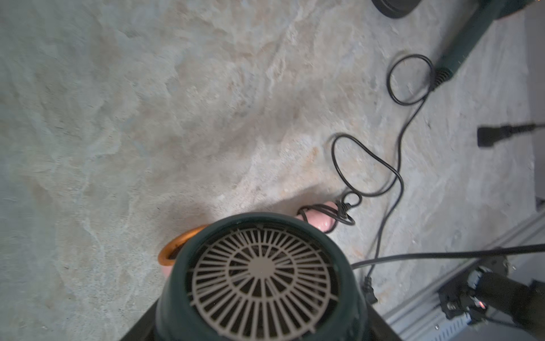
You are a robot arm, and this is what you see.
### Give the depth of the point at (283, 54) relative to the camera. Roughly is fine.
26 cm

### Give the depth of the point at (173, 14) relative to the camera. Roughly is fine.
22 cm

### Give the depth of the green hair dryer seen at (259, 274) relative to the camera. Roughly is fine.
7 cm

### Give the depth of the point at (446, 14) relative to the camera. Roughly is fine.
34 cm

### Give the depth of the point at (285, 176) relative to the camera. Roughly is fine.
28 cm

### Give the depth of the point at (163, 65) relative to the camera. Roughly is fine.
22 cm

